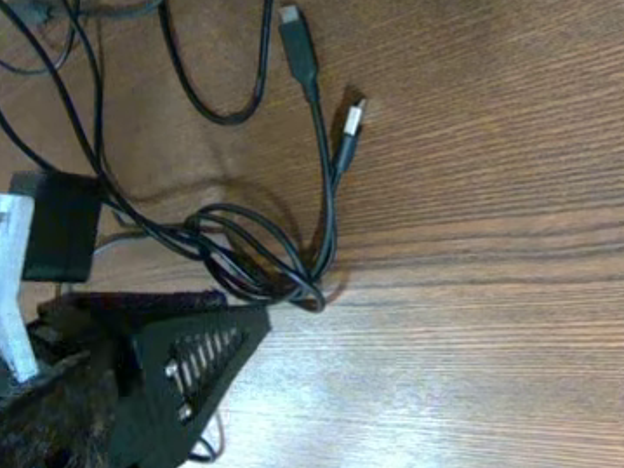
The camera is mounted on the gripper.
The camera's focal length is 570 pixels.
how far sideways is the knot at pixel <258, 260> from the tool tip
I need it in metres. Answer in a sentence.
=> Lining my fingers up with the knot at pixel <258, 260> takes a sideways move of 0.072 metres to the left.
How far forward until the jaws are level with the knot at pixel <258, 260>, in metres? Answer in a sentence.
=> Along the gripper's pointing direction, the knot at pixel <258, 260> lies ahead of the fingertips by 0.182 metres.
